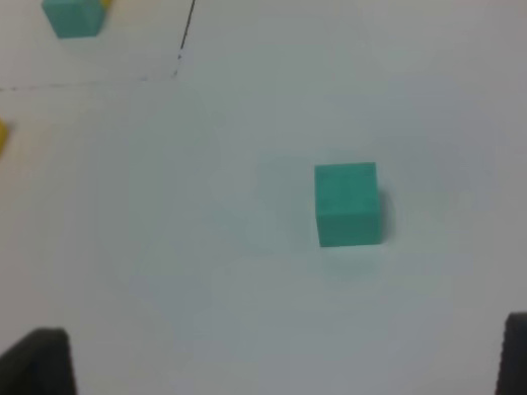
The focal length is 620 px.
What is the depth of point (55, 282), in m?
0.430
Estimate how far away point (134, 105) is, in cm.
53.6
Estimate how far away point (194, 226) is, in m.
0.444
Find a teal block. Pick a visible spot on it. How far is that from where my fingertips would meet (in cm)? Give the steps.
Where the fingertips would meet: pixel (273, 348), depth ≈ 12.0 cm
Teal block: pixel (347, 204), depth ≈ 39.2 cm
Ahead = object depth - fingertip depth = 39.2 - 12.0 = 27.2 cm
Right of the fingertips ≈ 5.2 cm
Down from the fingertips ≈ -2.4 cm
Straight-line distance = sqrt(ahead^2 + right^2 + down^2) = sqrt(27.2^2 + 5.2^2 + (-2.4)^2) = 27.8 cm
